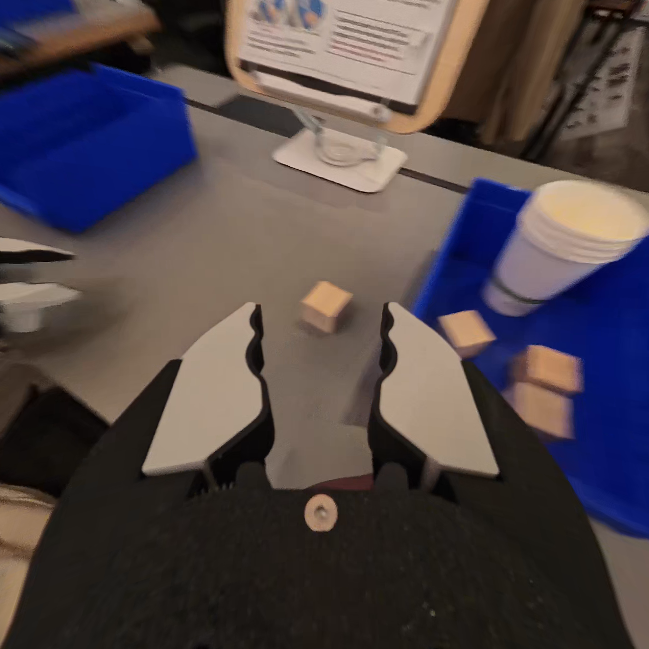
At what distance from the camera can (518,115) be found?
4.066 ft

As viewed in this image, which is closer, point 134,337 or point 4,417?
point 134,337

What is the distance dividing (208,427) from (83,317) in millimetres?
378

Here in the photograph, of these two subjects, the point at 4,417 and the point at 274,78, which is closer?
the point at 274,78

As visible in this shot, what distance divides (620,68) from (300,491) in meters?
2.52

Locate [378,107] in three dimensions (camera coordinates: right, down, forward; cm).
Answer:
(7.1, -28.3, 35.5)

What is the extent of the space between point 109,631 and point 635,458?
13.52 inches

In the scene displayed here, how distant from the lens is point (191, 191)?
47.3cm

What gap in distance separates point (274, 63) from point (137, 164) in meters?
0.26

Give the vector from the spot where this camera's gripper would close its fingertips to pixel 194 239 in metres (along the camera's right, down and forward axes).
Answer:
(-0.195, -0.119, 0.268)

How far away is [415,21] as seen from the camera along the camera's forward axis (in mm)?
322

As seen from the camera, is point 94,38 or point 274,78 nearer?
point 274,78

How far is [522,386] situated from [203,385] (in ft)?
0.93

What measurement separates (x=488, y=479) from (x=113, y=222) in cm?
55.2

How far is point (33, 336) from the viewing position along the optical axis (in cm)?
31.8

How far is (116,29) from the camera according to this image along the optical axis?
666mm

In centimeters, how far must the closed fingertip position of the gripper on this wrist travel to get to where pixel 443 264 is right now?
31.3

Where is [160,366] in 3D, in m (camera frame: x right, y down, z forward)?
(-0.182, 0.047, 0.303)

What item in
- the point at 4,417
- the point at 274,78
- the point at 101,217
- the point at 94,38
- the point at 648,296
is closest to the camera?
the point at 648,296

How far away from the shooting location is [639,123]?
228.6 centimetres

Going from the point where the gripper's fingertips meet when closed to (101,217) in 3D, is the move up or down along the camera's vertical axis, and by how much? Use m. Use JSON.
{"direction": "up", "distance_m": 0.158}

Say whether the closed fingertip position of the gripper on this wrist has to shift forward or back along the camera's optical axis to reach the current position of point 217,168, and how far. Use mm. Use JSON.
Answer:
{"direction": "forward", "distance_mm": 369}

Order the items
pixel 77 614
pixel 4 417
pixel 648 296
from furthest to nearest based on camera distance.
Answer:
pixel 4 417 → pixel 648 296 → pixel 77 614

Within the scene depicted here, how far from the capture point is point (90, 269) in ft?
1.23

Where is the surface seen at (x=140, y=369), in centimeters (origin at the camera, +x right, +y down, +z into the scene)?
(-20.3, 5.0, 30.0)

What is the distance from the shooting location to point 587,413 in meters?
0.28

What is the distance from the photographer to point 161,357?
30.8 centimetres
